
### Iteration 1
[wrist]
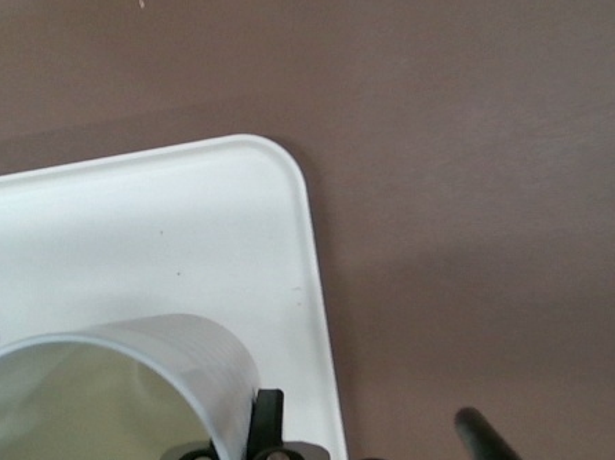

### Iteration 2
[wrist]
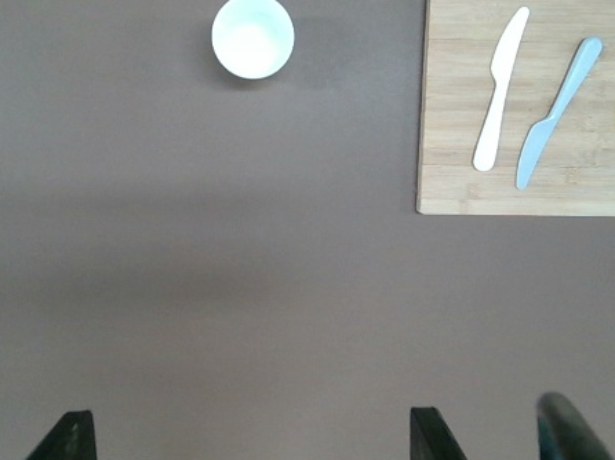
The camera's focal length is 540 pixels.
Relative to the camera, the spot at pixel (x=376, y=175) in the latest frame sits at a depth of 60 cm.
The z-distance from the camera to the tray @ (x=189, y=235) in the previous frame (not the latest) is 29 cm.
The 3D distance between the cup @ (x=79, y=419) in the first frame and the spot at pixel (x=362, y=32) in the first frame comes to 22 cm.
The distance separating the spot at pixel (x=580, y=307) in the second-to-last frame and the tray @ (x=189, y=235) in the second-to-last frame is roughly 21 cm.
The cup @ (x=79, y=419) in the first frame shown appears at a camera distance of 17 cm.
